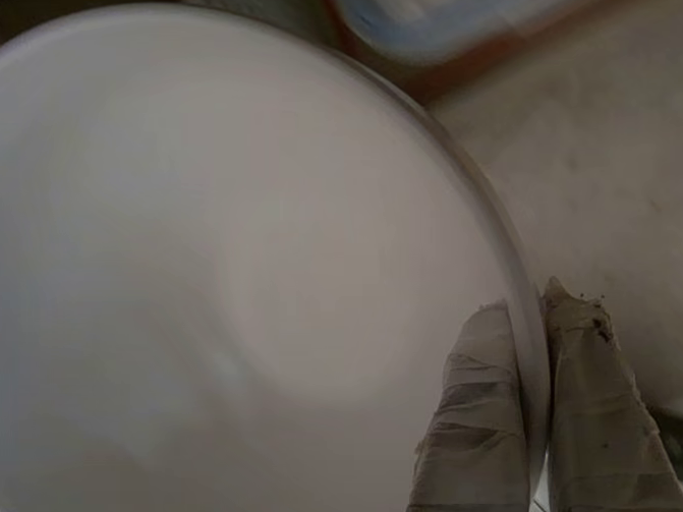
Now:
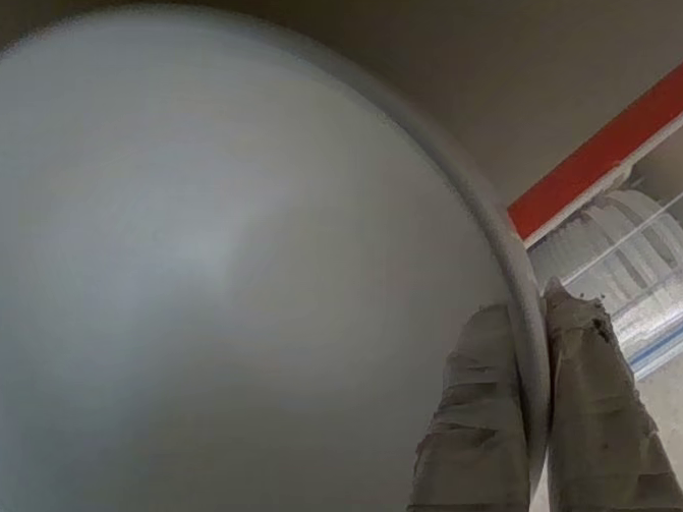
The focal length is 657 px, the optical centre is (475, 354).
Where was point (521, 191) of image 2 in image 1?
out of view
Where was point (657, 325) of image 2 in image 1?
out of view
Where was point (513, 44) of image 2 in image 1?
out of view
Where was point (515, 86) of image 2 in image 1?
out of view
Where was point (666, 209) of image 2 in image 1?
out of view
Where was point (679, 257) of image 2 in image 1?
out of view
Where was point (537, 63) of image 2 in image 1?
out of view
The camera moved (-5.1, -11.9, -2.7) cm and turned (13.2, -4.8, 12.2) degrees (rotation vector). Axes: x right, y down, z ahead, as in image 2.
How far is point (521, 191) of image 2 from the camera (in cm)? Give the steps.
In image 1: out of view, so can't triangulate
Depth by eye ≈ 17.1 cm
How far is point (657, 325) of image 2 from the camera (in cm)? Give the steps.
In image 1: out of view, so can't triangulate
Depth by eye ≈ 35.9 cm
